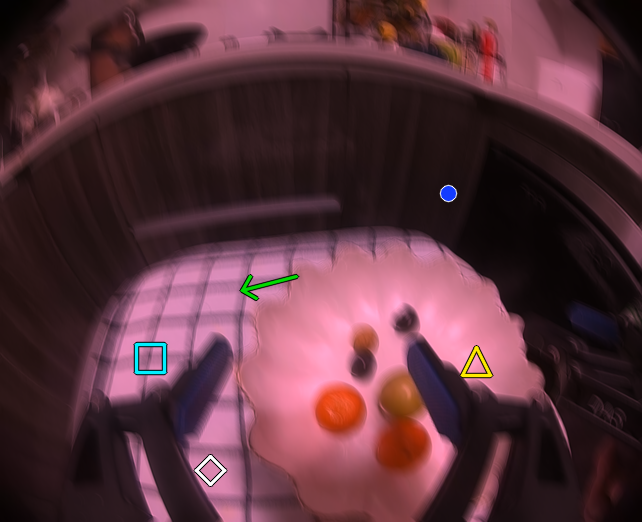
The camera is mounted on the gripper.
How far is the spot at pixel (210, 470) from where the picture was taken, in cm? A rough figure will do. 16
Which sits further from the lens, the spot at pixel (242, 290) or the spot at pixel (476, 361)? spot at pixel (242, 290)
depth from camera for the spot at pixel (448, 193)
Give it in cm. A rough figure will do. 64
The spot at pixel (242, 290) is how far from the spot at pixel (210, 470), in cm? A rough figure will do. 23
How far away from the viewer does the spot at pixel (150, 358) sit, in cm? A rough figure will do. 23
